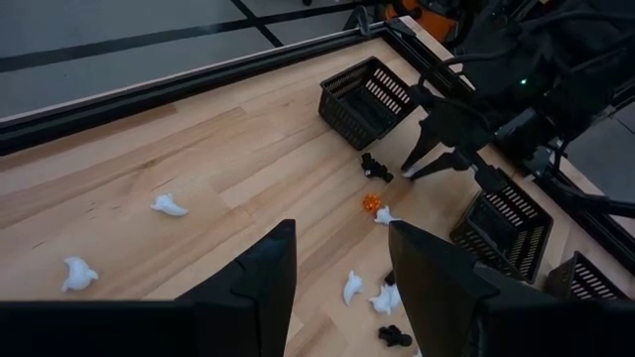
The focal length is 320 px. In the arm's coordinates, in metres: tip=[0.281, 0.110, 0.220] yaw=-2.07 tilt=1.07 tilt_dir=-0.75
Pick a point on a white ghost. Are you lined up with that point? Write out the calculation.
White ghost: at (82, 274)
Spot straight below the gripper: (224, 354)
Offset right in the image ≈ -0.124 m
Offset up in the image ≈ 0.048 m
Image right, in the arm's axes = (cos(yaw), sin(yaw)) = (cos(-2.07), sin(-2.07)) = (-0.479, -0.878)
Image up, in the arm's axes = (-sin(yaw), cos(yaw)) = (0.878, -0.479)
Move = offset right × image right + offset up × image up = -0.124 × (-0.479, -0.878) + 0.048 × (0.878, -0.479) = (0.102, 0.086) m
Target = tip + move = (0.281, 0.110) + (0.102, 0.086) = (0.383, 0.196) m
Distance to move = √(0.102² + 0.086²) = 0.133 m
Lined up (within 0.02 m)? 0.133 ≥ 0.02, so no
